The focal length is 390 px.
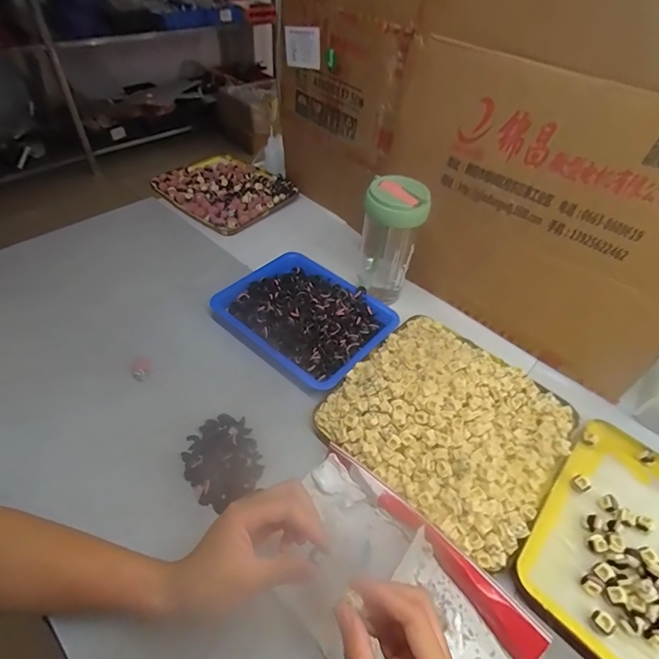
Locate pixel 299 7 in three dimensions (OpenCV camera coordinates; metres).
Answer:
(-0.044, -0.469, 0.568)

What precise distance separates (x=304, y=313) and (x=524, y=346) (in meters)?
0.314

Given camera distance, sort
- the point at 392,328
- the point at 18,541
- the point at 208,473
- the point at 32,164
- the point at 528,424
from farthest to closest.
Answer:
the point at 32,164
the point at 392,328
the point at 528,424
the point at 208,473
the point at 18,541

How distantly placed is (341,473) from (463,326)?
0.314 meters

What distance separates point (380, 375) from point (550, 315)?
25.4 cm

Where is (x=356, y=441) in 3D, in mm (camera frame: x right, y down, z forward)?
(29, 119, 414)

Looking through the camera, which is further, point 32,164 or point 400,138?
point 32,164

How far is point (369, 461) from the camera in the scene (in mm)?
405

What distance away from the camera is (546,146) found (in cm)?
44.3

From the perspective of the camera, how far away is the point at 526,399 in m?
0.461

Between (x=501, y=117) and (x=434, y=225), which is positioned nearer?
(x=501, y=117)

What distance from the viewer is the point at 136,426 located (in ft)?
1.527

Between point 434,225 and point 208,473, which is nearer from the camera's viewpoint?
point 208,473

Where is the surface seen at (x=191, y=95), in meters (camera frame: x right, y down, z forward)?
(-0.793, -1.348, 2.240)

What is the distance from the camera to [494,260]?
1.766 ft

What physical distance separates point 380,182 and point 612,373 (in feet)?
1.242

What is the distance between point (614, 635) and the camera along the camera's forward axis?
0.329 metres

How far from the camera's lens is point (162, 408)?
478 mm

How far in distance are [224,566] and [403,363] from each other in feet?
0.958

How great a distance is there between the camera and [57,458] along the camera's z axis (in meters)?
0.429

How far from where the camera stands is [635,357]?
47.0cm

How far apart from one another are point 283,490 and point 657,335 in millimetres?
454

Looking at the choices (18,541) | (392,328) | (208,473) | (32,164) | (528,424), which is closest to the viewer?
(18,541)
